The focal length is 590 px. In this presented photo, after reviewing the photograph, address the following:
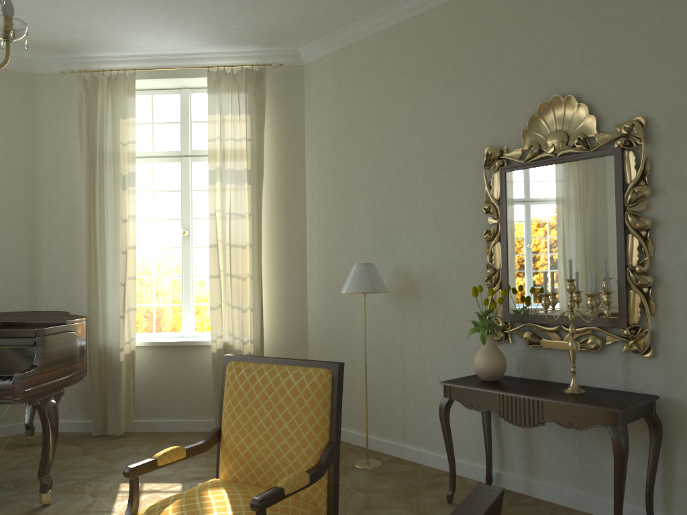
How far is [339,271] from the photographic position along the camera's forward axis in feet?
17.4

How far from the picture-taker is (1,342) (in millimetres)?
3768

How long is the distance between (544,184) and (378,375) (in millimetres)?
2099

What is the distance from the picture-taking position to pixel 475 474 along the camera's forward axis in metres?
4.20

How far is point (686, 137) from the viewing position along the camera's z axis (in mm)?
3227

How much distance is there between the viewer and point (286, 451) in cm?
256

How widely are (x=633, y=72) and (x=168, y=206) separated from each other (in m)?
4.38

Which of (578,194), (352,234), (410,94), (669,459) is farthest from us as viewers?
(352,234)

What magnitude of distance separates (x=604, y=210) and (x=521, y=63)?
3.87ft

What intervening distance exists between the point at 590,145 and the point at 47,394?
3.77m

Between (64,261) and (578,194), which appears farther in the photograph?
(64,261)

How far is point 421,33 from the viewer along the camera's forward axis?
182 inches

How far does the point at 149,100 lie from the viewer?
6.11 metres

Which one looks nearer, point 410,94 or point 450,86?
point 450,86

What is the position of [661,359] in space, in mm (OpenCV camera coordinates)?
(1772, 566, 3312)

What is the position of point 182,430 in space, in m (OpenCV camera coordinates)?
(-1.53, 1.65, 5.65)

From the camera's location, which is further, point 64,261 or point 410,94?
point 64,261

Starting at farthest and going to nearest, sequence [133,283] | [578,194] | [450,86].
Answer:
1. [133,283]
2. [450,86]
3. [578,194]

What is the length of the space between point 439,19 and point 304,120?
1701mm

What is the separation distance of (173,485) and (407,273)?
232 centimetres

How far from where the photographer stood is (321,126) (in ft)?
18.1

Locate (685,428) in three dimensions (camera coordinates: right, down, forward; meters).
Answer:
(1.85, 0.92, 3.22)

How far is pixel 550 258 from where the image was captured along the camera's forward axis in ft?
12.3
